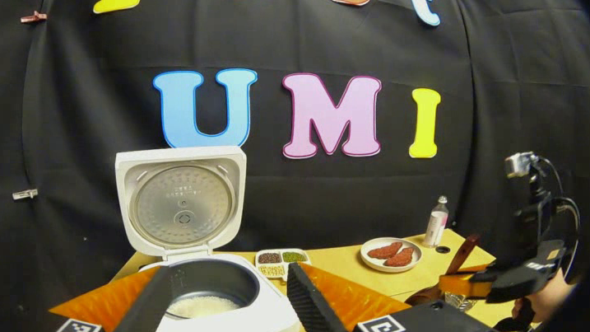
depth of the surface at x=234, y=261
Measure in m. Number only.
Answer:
0.498
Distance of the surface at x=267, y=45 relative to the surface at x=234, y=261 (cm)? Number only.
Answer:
71.8
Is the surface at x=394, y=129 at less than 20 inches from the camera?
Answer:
no
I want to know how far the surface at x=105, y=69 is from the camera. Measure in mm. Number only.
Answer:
644
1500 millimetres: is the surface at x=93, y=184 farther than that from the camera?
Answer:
no
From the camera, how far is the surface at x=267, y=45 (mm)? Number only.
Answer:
770
